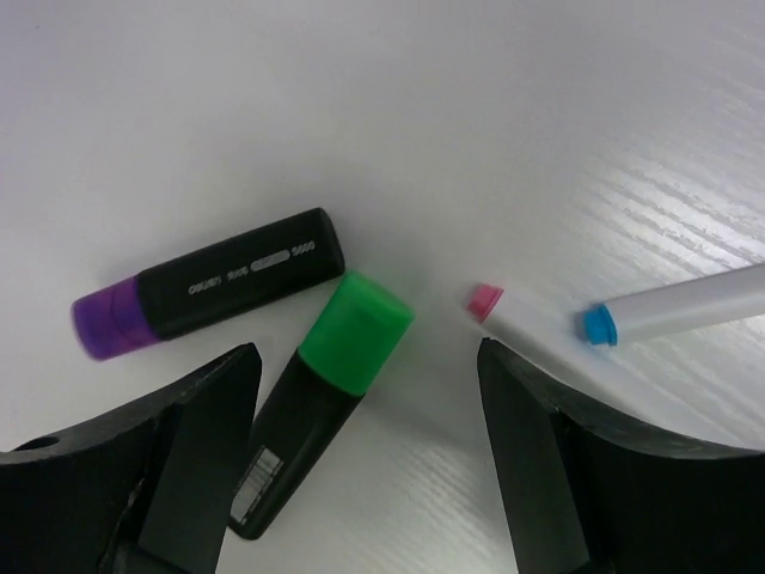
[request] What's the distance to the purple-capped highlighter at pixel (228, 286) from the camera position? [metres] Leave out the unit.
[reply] 0.158
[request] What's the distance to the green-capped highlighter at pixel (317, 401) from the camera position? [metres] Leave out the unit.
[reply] 0.152
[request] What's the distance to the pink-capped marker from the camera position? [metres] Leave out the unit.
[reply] 0.141
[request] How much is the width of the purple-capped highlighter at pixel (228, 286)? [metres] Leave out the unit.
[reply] 0.025
